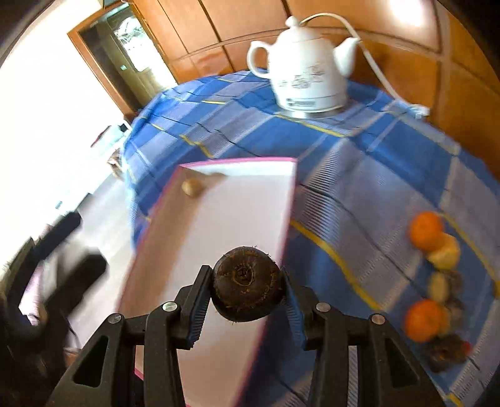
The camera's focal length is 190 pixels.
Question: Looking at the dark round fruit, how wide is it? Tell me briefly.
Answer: Around 39 mm across.

